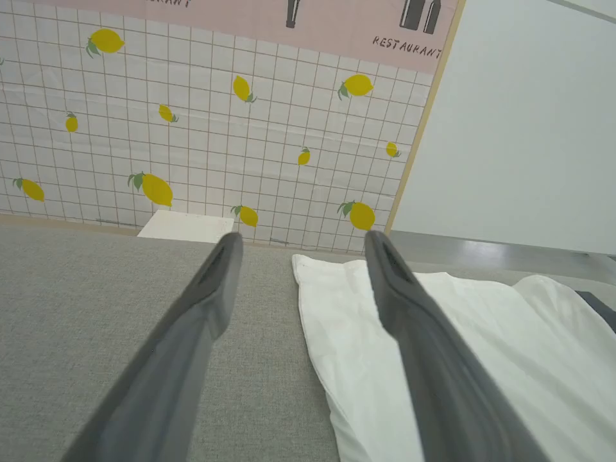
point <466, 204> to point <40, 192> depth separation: 335 mm
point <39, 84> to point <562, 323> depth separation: 314 mm
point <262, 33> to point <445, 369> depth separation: 631 mm
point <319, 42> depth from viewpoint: 719 mm
